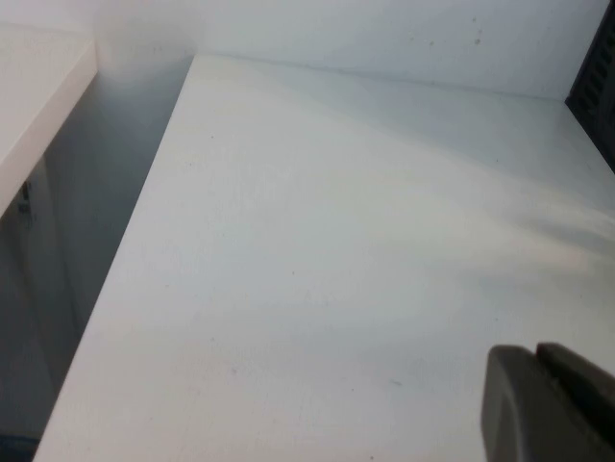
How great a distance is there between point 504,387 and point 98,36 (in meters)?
0.534

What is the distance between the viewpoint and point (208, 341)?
0.951 feet

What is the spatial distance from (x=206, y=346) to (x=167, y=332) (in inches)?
0.82

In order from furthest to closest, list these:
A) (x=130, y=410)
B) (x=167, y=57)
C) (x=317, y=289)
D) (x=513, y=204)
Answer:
1. (x=167, y=57)
2. (x=513, y=204)
3. (x=317, y=289)
4. (x=130, y=410)

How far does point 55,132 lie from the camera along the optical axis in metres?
0.446

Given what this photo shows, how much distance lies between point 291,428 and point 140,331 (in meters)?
0.089

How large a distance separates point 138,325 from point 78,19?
36.2cm

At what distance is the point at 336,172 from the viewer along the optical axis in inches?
16.96

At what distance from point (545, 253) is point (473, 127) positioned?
6.64 inches

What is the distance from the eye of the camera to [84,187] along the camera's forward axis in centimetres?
63.9

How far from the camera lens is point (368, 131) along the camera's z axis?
486 millimetres

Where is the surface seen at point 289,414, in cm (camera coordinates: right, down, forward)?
(-0.6, 8.0, 26.6)

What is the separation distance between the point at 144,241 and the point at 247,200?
0.253ft

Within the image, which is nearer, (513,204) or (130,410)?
(130,410)

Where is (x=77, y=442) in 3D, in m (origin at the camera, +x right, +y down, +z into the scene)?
(-0.092, 0.083, 0.238)

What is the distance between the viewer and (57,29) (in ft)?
1.742

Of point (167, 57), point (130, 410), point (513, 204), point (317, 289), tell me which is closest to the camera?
point (130, 410)

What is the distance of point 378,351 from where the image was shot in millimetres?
304

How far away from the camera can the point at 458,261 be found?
37.3cm

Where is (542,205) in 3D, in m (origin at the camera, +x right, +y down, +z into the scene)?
(0.180, -0.025, 0.441)

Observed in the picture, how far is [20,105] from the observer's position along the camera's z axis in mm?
422

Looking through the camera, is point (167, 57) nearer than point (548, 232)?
No

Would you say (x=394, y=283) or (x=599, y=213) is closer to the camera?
(x=394, y=283)
